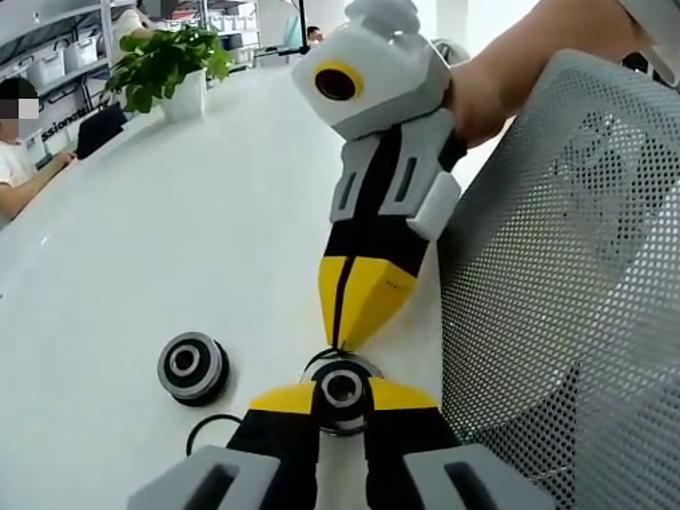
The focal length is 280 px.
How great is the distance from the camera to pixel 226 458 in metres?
0.056

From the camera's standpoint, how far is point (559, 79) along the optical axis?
4.75 inches

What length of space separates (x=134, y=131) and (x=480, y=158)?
3.291 ft

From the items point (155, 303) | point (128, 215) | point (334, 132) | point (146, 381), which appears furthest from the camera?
point (334, 132)

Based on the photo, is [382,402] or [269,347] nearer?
[382,402]

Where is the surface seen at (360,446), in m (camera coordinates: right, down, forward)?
(0.009, 0.094, 0.116)

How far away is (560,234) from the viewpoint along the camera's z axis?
4.97 inches

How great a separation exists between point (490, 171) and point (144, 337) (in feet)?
0.950

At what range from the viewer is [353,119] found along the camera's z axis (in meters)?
0.149

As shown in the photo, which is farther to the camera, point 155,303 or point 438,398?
point 155,303

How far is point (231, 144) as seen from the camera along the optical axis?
16.38 inches

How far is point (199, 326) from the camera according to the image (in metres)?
0.173

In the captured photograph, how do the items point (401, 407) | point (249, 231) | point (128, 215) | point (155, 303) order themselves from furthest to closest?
point (128, 215) → point (249, 231) → point (155, 303) → point (401, 407)

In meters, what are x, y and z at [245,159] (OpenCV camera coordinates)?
(-0.133, -0.132, 0.364)

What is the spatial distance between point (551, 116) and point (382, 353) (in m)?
0.193

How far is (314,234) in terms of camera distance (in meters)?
0.233

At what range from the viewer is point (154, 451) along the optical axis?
0.107 m

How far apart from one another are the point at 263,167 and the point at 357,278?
0.255 meters

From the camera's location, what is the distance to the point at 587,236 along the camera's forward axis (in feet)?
0.351

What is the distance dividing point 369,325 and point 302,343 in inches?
1.85

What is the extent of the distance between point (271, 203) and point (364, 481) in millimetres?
246

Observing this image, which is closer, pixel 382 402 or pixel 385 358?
pixel 382 402

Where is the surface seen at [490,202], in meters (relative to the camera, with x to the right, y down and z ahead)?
(0.114, -0.041, 0.191)
